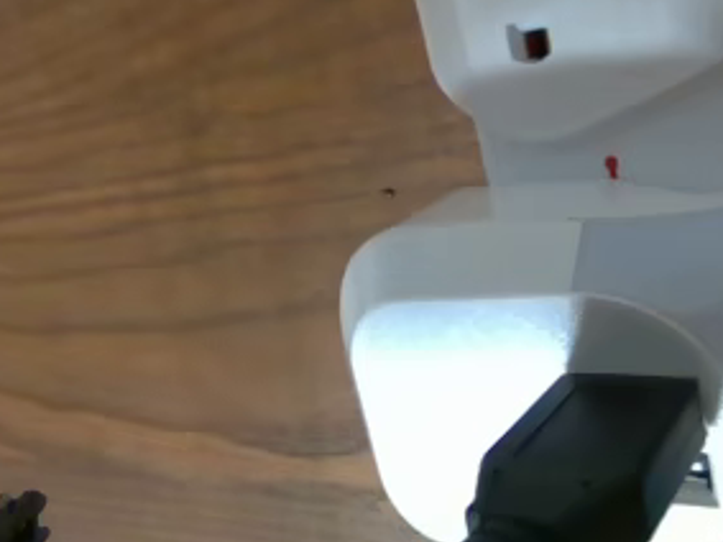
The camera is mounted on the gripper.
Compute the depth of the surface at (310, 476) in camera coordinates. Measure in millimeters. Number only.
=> 216
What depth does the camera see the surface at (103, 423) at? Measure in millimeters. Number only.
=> 257
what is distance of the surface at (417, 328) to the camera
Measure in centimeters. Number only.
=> 10.7
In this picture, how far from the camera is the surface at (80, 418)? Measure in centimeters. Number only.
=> 26.3
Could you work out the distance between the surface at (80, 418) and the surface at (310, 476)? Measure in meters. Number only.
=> 0.087
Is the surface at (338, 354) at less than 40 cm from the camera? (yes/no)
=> yes
